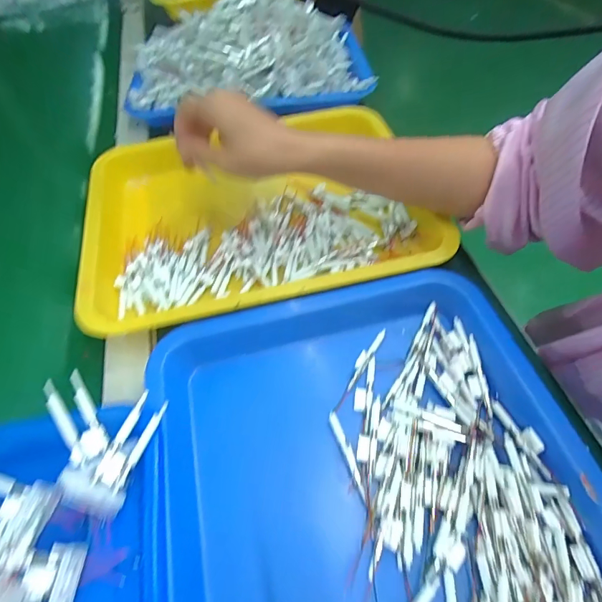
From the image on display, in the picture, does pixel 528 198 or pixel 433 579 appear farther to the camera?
pixel 528 198

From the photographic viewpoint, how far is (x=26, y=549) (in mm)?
223

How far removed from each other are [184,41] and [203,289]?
429 millimetres

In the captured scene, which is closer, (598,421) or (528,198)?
(598,421)

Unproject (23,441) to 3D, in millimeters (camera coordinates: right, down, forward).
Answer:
(-176, 89, 255)

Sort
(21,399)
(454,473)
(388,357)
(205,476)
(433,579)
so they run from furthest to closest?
(21,399) > (388,357) > (205,476) > (454,473) > (433,579)

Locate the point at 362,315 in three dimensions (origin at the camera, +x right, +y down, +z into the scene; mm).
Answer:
(51, 12, 330)

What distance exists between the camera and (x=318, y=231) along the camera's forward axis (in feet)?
1.252

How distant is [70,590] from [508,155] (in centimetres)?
39.4

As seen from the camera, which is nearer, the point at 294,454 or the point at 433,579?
the point at 433,579

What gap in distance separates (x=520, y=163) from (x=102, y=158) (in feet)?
1.350

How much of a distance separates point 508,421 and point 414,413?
0.064m

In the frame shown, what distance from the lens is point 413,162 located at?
32.1 centimetres

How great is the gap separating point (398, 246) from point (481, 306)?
97mm

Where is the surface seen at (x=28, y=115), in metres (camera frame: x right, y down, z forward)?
(-0.611, -0.417, 0.895)

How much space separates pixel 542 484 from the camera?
245 millimetres

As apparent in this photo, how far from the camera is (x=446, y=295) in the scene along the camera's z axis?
32.7 cm

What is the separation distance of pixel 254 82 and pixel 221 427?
43.0 centimetres

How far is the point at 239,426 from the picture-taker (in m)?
0.310

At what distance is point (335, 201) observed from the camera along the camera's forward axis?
0.415 metres

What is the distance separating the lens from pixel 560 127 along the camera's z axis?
0.793 feet

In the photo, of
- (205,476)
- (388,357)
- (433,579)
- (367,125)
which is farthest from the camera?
(367,125)

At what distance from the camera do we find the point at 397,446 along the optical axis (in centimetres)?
26.7
